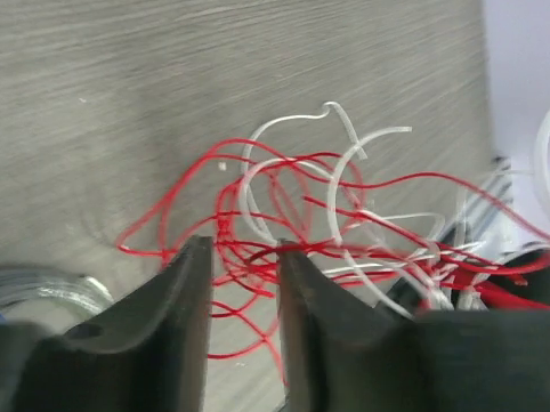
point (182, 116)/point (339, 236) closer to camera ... point (182, 116)
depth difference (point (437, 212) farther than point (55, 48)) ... 0.341 m
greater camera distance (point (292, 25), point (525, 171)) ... point (525, 171)
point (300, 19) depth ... 0.326 m
